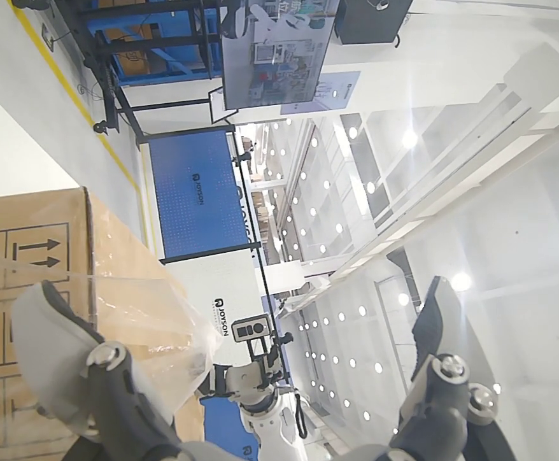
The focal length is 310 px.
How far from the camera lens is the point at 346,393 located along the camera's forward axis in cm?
635.5

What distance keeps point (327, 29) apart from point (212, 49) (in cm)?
89.0

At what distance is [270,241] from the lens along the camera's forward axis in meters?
6.168

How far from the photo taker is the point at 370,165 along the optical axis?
5468 millimetres

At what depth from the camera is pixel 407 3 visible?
3.073 metres

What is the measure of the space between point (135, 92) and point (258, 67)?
137.2 centimetres

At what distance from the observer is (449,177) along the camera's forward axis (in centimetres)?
464.1

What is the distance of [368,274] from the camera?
5.965m

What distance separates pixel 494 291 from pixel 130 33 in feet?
17.528

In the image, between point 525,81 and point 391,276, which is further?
point 391,276

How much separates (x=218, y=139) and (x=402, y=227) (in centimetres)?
325.8

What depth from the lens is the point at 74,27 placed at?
2.054m

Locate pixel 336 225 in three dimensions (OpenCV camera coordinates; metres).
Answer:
(1.115, -0.090, 6.017)

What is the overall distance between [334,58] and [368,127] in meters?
1.957

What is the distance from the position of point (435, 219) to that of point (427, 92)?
2261 mm

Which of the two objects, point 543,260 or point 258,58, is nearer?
point 258,58

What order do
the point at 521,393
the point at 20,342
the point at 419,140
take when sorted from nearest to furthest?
the point at 20,342 < the point at 521,393 < the point at 419,140

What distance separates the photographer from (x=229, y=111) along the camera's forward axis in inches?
115.35

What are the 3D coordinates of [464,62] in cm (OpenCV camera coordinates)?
(216.9, -198.0, 366.1)

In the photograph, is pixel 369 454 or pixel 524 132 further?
pixel 524 132

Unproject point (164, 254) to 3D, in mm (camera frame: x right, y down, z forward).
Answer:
(-1239, 257, 3295)

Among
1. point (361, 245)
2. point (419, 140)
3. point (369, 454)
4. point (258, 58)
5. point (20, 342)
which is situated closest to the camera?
point (369, 454)

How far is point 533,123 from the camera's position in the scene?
12.662 feet
